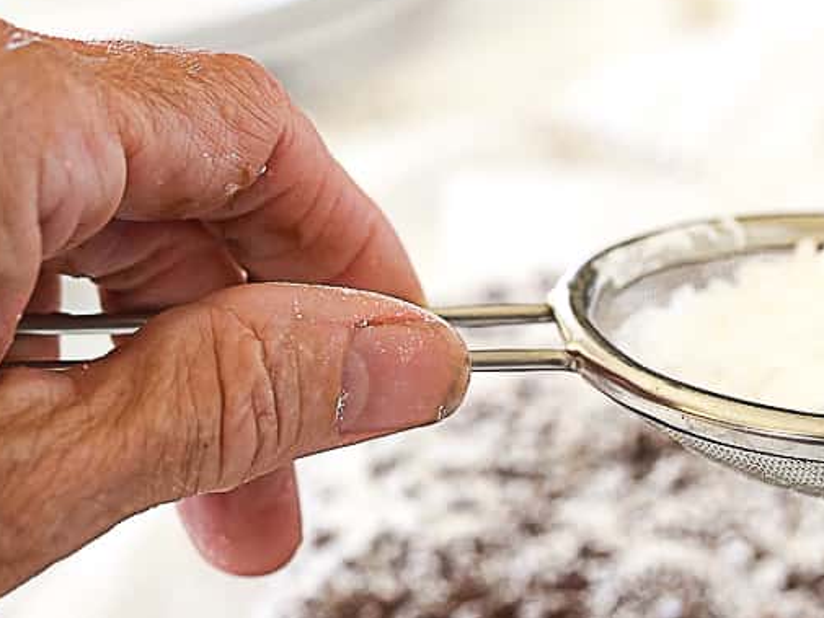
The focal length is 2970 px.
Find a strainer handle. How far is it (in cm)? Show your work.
Pixel: (443, 312)
Edges: (20, 331), (571, 354)
Size in pixels = √((571 - 20)² + (354 - 331)²) = 551 px
Real size ≈ 7.5 cm
Distance from the camera = focal length × real size / size in pixels = 2970 × 7.5 / 551 = 40.4 cm
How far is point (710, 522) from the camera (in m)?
0.534
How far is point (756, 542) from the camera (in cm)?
52.9
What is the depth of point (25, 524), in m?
0.363
